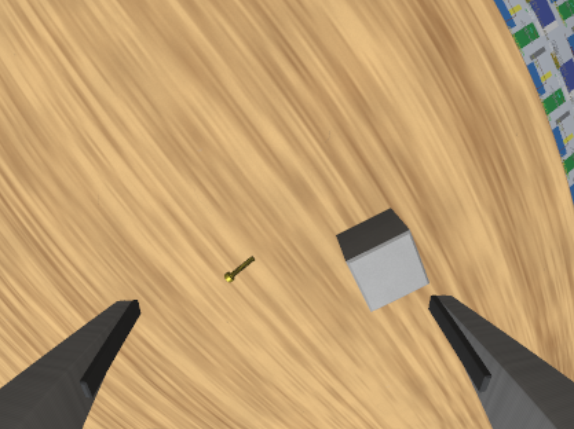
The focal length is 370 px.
Centering the tool tip on the bolt at (238, 270) calls for a sideways translation of 23 mm to the left.
The left/right displacement of the block at (383, 259) relative to the tool tip is 45 mm to the right.
Centering the tool tip on the surface at (248, 300) calls for a sideways translation of 19 mm to the left.
To reach the surface at (300, 392), the hand has to go right.
In the pointing direction, the distance still to close between the jaws and the block at (383, 259) is 51 mm.
For the fingers to line up with the surface at (287, 281), the hand should shift 2 mm to the right.
For the fingertips to be even with the bolt at (238, 270), the arm must advance 79 mm.
